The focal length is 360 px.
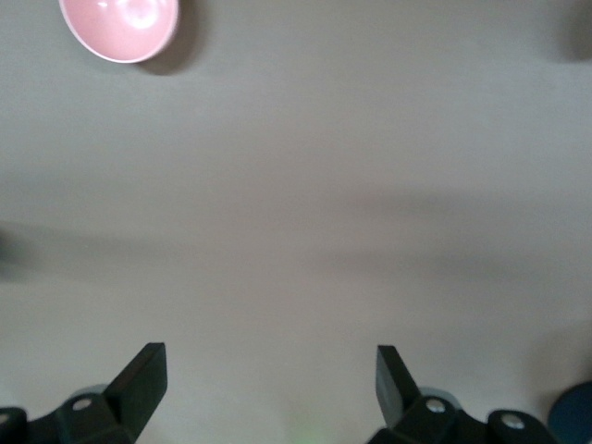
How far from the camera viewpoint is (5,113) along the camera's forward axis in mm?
500

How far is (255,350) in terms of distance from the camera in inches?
23.64

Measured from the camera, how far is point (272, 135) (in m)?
0.50

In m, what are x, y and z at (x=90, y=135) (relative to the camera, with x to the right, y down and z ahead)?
(-0.296, -0.125, 0.505)

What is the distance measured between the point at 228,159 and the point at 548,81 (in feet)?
1.45

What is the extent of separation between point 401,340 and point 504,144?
1.106 ft

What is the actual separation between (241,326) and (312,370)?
14.3cm

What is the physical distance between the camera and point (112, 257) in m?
0.56

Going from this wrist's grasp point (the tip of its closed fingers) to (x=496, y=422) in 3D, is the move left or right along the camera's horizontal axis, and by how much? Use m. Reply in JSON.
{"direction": "right", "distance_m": 0.064}

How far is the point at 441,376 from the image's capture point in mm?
605

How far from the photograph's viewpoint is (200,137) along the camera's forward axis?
19.74 inches

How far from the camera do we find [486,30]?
0.45 m

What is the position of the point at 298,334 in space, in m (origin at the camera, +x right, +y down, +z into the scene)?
(0.000, 0.183, 0.589)

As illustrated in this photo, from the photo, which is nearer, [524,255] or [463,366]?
[524,255]

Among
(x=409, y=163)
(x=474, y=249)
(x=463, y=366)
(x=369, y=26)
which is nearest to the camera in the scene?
(x=369, y=26)

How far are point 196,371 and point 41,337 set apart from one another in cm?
27.1

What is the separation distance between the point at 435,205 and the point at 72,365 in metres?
0.66

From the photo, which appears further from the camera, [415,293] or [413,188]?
[415,293]

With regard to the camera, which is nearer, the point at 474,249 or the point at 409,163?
the point at 409,163

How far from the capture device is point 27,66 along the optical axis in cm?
48.2

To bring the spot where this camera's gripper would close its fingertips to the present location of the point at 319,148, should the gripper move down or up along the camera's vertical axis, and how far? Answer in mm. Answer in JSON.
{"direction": "up", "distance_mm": 165}

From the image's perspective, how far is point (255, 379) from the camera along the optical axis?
2.029 ft

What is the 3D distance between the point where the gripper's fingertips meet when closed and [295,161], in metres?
0.37

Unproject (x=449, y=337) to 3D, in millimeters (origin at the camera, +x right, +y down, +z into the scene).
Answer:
(246, 186, 582)

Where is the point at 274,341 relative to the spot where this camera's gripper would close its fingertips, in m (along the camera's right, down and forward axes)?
(-0.029, 0.137, 0.431)

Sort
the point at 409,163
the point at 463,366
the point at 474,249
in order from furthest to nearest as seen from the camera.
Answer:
the point at 463,366 > the point at 474,249 > the point at 409,163

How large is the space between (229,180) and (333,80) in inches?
7.82
